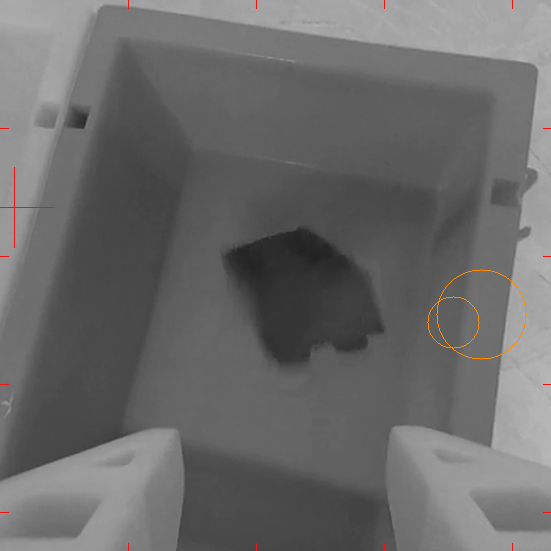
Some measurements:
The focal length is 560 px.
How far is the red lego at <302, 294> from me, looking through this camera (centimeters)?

approximately 18.9 centimeters

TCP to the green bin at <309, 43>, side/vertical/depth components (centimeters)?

0.8 centimeters right, 5.5 centimeters up, 8.9 centimeters forward

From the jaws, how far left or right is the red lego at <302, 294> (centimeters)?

0.8 centimeters right

